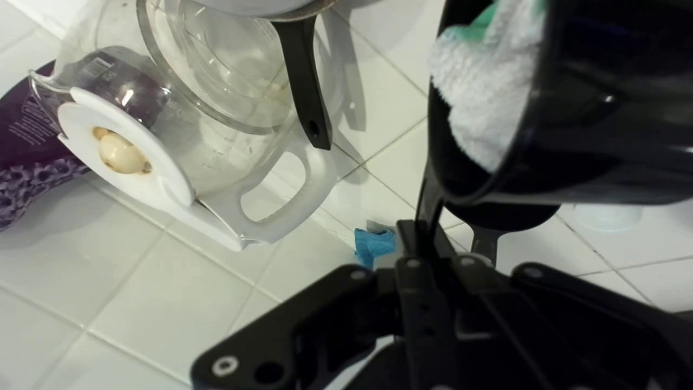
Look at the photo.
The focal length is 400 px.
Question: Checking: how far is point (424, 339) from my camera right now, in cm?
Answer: Approx. 8.6 cm.

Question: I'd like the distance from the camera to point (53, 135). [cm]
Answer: Approx. 31.7 cm.

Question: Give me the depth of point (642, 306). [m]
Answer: Approx. 0.105 m.

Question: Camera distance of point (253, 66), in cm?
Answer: Approx. 34.0 cm.

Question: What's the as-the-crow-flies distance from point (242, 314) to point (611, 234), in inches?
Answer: Approx. 14.4 in.

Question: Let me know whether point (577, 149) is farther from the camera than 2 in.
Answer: Yes.

